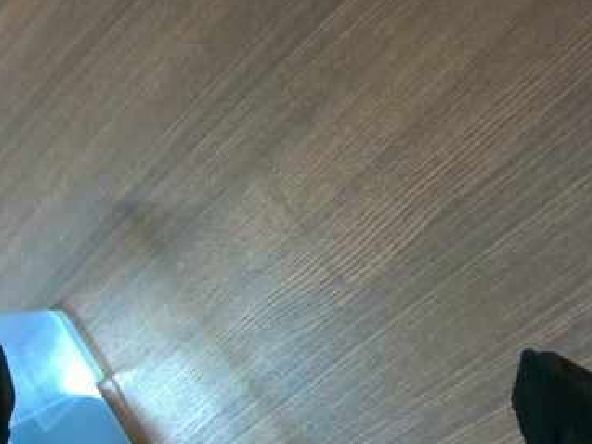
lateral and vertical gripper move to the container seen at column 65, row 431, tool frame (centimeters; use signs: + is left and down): 13.8, 22.0
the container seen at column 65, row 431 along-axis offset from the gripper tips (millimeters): 168
